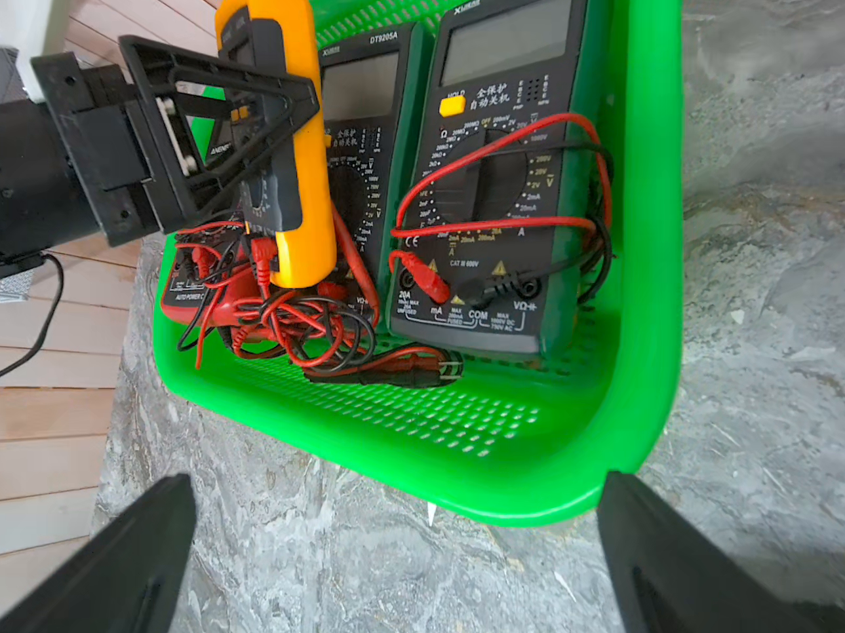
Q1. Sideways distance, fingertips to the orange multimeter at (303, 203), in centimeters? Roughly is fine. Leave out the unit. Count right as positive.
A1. -5

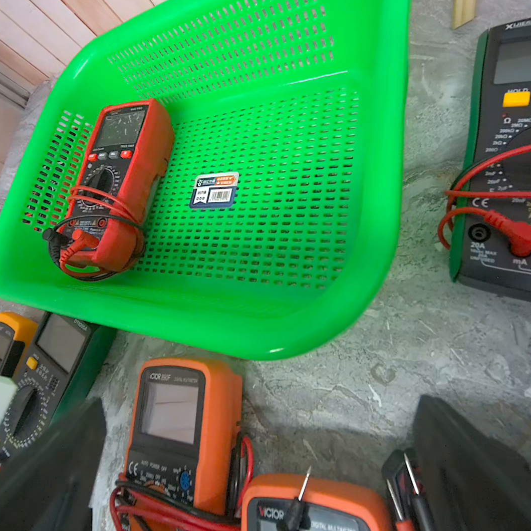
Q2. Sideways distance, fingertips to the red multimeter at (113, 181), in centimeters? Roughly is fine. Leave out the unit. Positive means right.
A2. -15

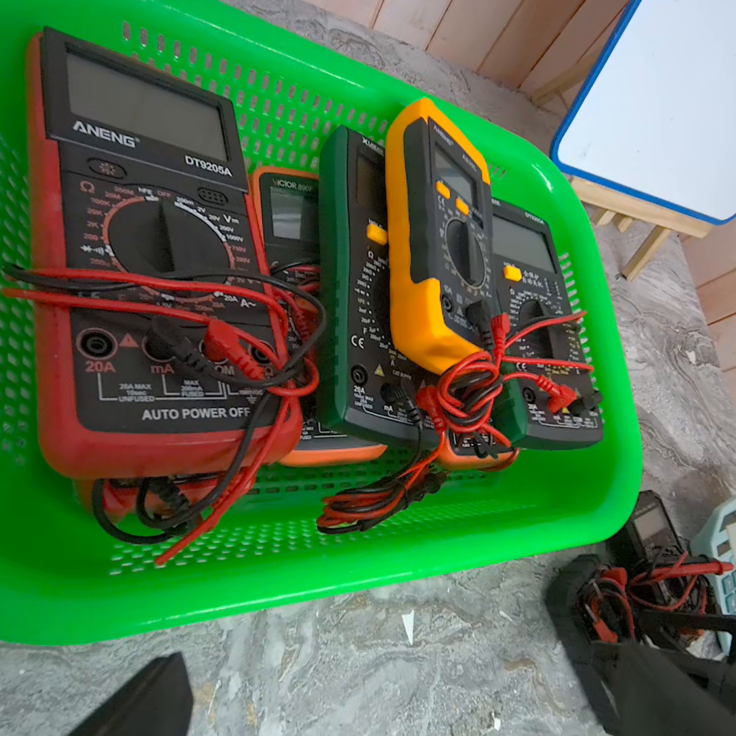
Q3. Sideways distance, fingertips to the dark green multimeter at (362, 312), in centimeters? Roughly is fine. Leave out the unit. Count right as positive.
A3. -2

